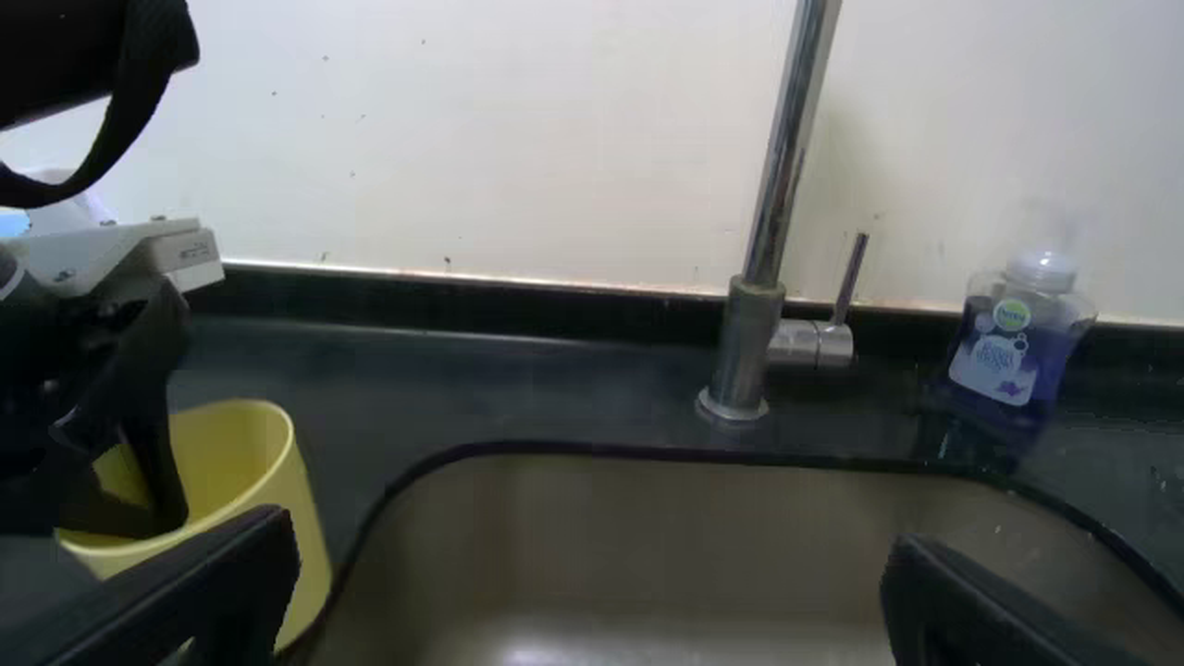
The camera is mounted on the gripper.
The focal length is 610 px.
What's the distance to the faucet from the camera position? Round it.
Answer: approximately 40 cm
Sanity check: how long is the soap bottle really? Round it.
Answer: approximately 13 cm
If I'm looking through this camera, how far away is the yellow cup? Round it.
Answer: approximately 25 cm
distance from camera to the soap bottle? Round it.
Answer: approximately 42 cm
